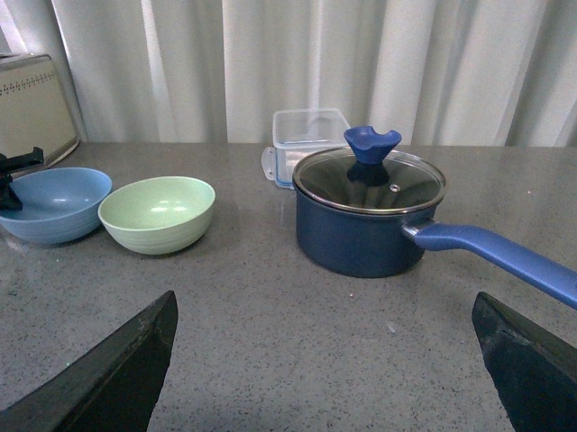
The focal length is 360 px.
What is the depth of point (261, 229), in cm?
47.6
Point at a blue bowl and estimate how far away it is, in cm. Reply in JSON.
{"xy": [51, 203], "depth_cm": 49.9}
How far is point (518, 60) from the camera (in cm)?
66.7
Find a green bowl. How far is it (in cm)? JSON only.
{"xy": [158, 212], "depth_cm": 48.8}
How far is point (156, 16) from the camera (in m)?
0.64
